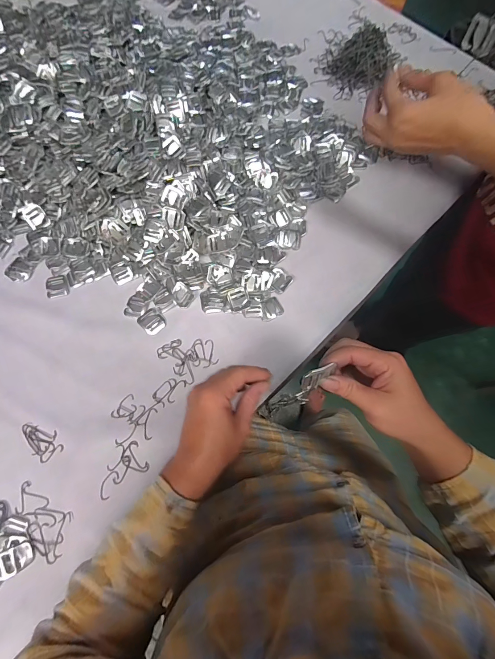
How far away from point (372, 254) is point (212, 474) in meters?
0.403

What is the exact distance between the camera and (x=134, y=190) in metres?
0.473

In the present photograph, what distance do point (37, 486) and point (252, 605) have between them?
1.038 feet

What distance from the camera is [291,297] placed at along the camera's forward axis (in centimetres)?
48.2

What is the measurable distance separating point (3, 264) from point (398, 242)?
608 mm

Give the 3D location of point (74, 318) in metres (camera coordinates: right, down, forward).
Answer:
(-0.248, -0.016, 0.452)

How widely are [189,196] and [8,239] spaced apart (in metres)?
0.288

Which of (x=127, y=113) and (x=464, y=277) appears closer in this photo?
(x=127, y=113)

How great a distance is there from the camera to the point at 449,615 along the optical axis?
22.0 cm

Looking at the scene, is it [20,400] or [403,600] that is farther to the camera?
[20,400]

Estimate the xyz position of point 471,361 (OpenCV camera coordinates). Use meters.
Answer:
(0.891, 0.129, 1.329)

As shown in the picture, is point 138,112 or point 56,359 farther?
point 138,112

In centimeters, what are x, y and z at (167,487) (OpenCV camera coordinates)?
(-7.2, 14.3, 28.9)

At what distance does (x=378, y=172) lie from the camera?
55.9 centimetres

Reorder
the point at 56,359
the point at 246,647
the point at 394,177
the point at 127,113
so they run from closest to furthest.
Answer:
the point at 246,647 < the point at 56,359 < the point at 127,113 < the point at 394,177

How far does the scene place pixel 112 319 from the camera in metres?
0.456

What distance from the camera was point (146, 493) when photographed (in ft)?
0.982

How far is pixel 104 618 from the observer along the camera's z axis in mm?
254

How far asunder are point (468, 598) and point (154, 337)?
404 mm

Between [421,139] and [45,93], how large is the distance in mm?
549

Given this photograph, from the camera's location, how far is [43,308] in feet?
1.492

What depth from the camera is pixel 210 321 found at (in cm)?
46.5

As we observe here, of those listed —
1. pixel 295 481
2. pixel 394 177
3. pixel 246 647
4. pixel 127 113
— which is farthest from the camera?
pixel 394 177
